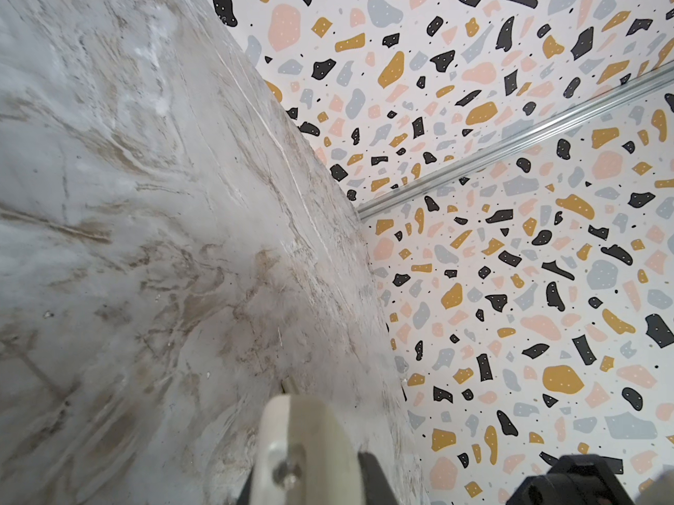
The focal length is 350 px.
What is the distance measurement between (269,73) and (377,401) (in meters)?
0.531

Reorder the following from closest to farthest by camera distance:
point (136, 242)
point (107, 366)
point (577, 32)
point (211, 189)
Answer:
1. point (107, 366)
2. point (136, 242)
3. point (211, 189)
4. point (577, 32)

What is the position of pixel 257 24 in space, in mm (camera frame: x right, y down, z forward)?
(-121, -312, 531)

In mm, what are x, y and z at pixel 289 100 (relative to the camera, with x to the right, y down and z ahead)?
(-90, -254, 647)

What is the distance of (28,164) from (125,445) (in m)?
0.137

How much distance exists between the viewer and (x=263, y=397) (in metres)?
0.274

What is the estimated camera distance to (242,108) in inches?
17.04

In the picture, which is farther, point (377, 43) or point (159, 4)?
point (377, 43)

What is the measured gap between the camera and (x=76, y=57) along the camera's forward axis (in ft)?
0.704

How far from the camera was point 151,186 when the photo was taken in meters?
0.238

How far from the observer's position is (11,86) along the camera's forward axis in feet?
0.555

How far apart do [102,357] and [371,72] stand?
0.616 meters

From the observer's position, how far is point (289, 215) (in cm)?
46.2

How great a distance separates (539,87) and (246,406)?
2.679ft

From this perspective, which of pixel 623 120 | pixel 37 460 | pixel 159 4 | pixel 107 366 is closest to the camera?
pixel 37 460

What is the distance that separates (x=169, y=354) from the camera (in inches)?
7.93

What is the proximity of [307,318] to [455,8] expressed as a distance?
51.3 centimetres

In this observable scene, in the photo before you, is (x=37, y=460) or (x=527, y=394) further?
(x=527, y=394)

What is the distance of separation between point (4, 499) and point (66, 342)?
58 millimetres

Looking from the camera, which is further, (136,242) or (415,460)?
(415,460)

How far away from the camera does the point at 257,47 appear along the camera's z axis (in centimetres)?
55.6

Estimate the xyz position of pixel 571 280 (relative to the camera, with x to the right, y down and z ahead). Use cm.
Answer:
(48.2, 5.8, 76.4)

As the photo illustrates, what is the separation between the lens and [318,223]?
563mm
